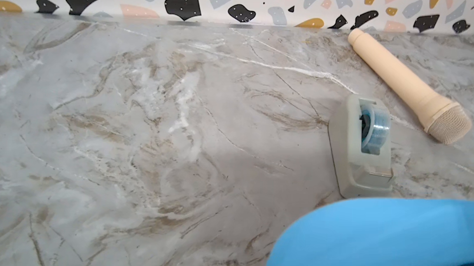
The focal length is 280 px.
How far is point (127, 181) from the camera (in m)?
0.277
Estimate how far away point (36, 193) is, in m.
0.255
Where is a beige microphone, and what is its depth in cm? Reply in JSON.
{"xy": [442, 116], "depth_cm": 36.2}
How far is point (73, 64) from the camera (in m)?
0.350
